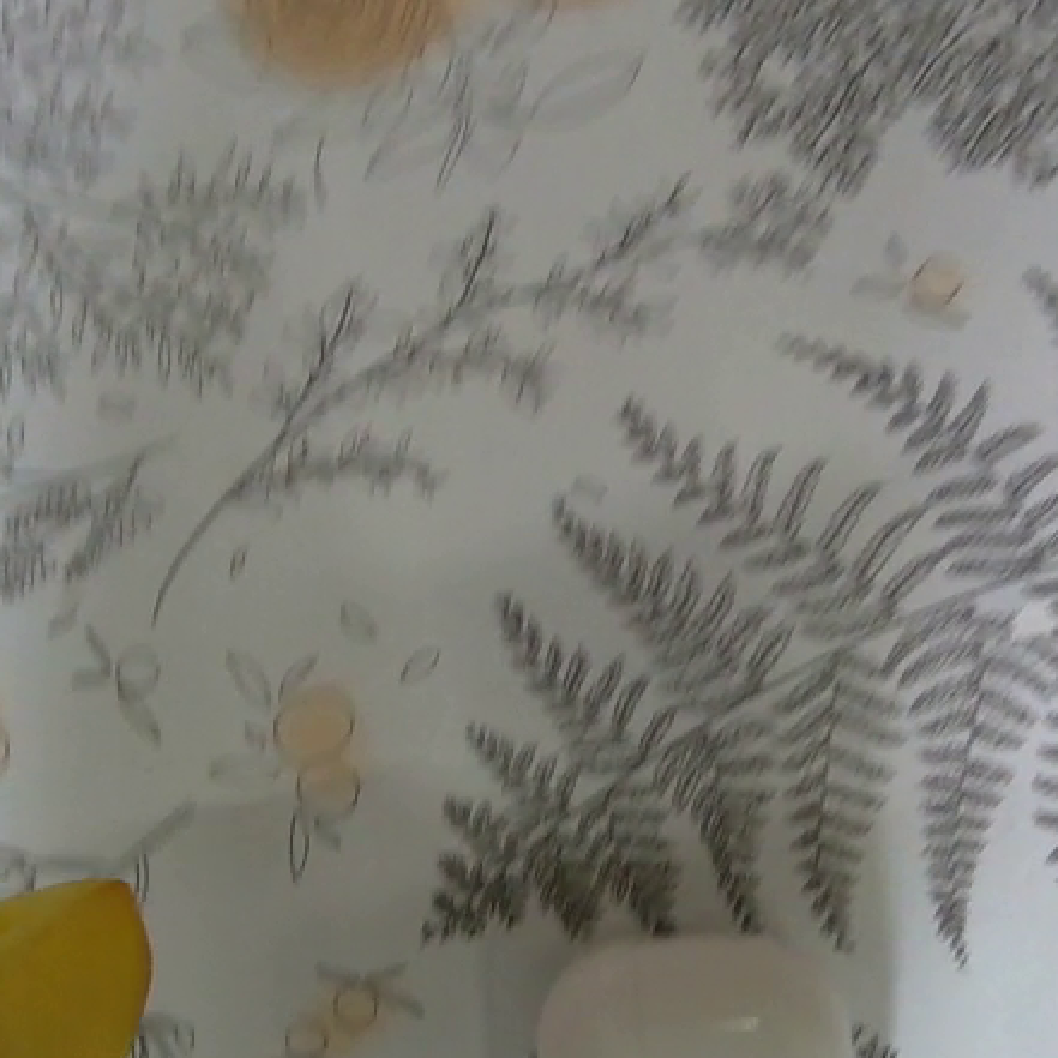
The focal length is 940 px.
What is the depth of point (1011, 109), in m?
0.16
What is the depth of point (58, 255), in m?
0.16
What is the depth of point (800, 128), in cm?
16.0
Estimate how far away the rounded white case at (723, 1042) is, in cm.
13.9
